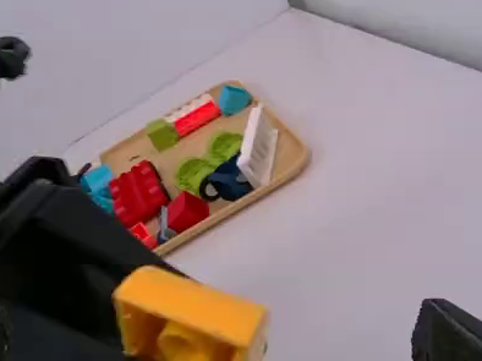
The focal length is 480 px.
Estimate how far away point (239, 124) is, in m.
0.61
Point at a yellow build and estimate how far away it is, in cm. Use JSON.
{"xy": [197, 331], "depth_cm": 11.0}
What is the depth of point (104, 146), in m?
0.75
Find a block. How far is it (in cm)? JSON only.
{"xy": [162, 131], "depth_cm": 62.9}
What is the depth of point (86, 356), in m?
0.12
